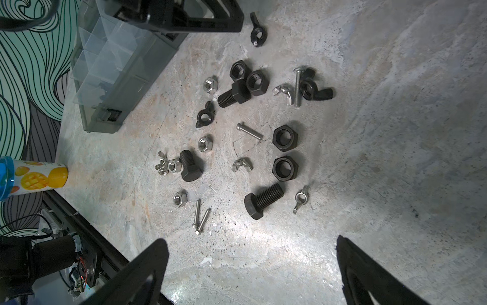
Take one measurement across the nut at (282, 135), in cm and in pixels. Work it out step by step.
Real size ≈ 2.6 cm
Edges: (275, 129), (294, 147)
Size in the image = √((294 − 275)² + (147 − 129)²) = 26 px
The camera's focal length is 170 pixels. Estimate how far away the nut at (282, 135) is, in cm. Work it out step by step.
Depth = focal length × real size / size in the image = 170 × 2.6 / 26 = 17.0 cm
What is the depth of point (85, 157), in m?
0.435
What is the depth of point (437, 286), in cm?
12.7
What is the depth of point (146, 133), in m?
0.314
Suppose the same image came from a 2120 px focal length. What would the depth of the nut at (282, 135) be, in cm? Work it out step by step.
Depth = focal length × real size / size in the image = 2120 × 2.6 / 26 = 212.0 cm
